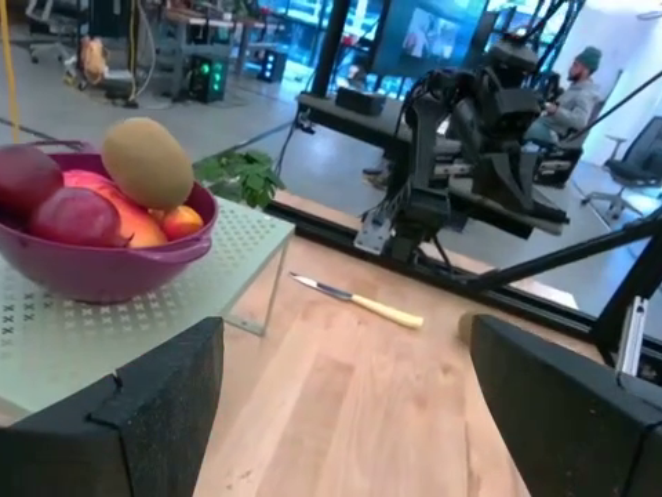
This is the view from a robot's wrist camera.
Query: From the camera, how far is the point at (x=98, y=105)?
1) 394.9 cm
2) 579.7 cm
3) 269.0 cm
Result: 1
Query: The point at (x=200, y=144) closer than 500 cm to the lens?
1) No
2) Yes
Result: 2
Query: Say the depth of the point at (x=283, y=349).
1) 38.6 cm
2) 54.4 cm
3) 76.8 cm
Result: 2
